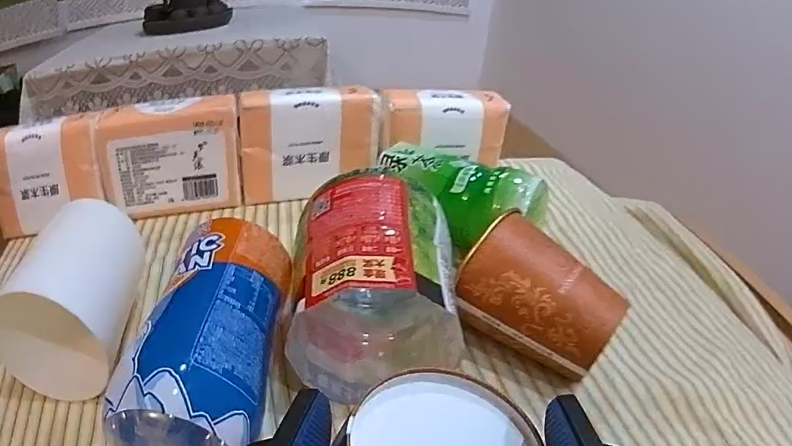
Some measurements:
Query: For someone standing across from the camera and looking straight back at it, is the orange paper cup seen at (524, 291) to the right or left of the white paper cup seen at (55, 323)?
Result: left
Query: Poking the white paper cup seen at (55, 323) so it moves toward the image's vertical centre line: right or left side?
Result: left
